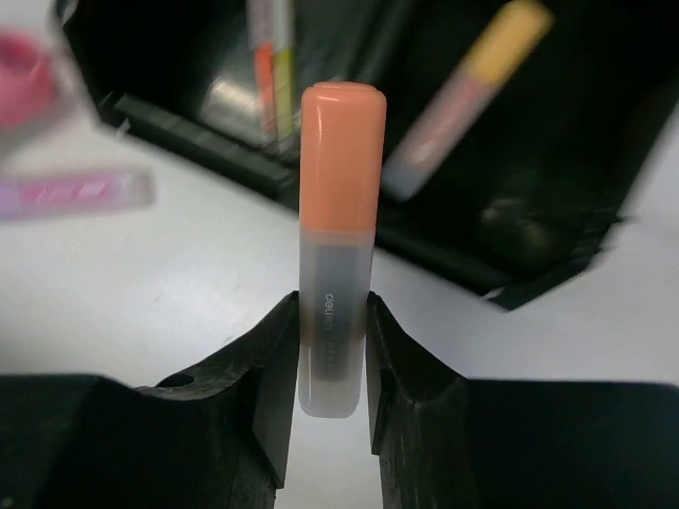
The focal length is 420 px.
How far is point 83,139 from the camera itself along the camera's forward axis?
24.7cm

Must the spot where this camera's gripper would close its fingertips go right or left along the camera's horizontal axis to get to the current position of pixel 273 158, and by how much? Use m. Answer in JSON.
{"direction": "left", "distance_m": 0.031}

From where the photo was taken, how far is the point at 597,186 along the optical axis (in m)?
0.230

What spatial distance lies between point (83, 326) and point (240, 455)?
25.3 centimetres

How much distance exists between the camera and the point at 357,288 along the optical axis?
131 millimetres

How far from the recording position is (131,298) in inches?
10.30

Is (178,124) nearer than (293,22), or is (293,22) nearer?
(178,124)

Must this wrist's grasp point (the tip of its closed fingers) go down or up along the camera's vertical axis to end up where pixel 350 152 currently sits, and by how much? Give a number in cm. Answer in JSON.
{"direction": "up", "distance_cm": 4.6}

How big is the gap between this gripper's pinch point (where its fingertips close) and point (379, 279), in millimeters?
106

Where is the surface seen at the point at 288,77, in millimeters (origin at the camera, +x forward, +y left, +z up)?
(228, 33, 95)

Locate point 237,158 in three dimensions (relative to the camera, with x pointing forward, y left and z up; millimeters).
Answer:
(201, 54, 45)

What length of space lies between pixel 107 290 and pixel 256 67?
0.542 feet

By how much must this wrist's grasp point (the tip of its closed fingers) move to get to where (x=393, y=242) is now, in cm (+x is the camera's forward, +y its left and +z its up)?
(6.0, -2.8, 2.4)

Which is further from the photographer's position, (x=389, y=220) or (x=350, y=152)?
(x=389, y=220)

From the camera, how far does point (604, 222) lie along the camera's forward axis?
0.594 feet

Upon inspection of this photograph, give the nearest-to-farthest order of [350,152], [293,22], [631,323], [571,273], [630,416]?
1. [630,416]
2. [350,152]
3. [571,273]
4. [293,22]
5. [631,323]

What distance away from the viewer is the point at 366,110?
0.111 meters

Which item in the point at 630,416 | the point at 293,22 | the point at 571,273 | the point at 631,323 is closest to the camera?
the point at 630,416

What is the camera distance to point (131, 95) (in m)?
0.197

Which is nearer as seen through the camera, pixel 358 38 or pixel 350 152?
pixel 350 152

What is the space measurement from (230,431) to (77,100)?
0.848 ft

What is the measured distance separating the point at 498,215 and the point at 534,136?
0.157ft

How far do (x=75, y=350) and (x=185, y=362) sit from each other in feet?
0.241

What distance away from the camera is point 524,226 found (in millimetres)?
235

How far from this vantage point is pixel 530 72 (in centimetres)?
22.4

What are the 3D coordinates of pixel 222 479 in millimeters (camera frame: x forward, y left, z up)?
(64, 20, -35)
